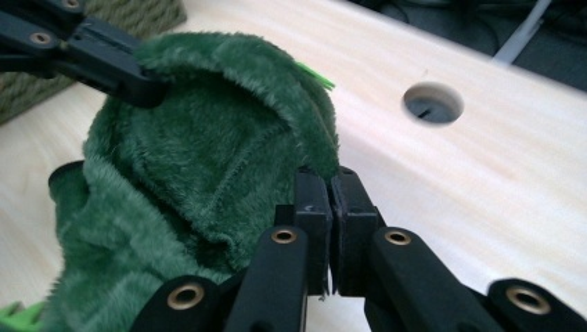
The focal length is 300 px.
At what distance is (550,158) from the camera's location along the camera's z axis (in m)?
0.225

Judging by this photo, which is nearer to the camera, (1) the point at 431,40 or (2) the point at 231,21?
(1) the point at 431,40

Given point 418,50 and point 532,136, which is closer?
point 532,136

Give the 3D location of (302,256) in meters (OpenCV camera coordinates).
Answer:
(0.002, 0.019, 0.062)

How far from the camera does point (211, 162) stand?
0.462 ft

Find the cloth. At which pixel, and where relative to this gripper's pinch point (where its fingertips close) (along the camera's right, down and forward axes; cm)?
(208, 180), offset (-4.9, 0.0, 3.1)

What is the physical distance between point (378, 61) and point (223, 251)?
0.241m

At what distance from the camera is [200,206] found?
0.147 meters

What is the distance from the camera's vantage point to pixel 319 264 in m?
0.077

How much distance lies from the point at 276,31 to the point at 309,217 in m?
0.308

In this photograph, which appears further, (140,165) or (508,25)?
(508,25)

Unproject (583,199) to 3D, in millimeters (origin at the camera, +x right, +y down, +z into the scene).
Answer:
(199, 23, 205)

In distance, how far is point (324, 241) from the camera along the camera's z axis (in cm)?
7.6

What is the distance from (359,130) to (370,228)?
0.187 metres

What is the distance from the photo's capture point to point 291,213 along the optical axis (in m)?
0.085

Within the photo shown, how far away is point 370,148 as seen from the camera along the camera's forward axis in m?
0.242

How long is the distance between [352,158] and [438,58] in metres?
0.147

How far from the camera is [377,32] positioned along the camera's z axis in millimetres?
321
